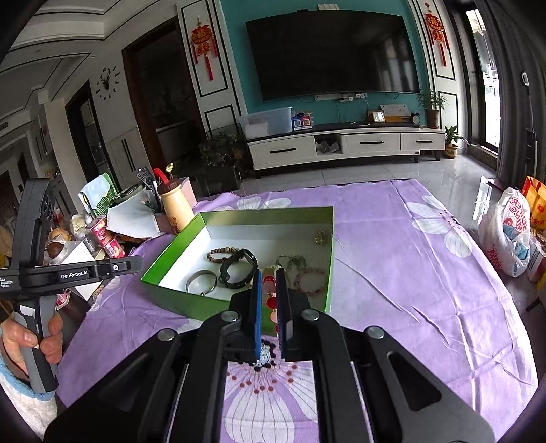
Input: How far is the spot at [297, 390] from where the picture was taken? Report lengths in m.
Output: 0.175 metres.
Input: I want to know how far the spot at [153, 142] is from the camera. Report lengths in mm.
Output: 2346 millimetres.
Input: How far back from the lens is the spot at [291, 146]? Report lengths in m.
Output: 1.791 metres.
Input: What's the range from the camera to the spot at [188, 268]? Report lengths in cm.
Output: 38.7 centimetres.
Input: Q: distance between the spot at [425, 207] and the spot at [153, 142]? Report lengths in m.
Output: 2.921 metres.
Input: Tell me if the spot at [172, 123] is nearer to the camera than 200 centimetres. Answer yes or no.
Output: No.
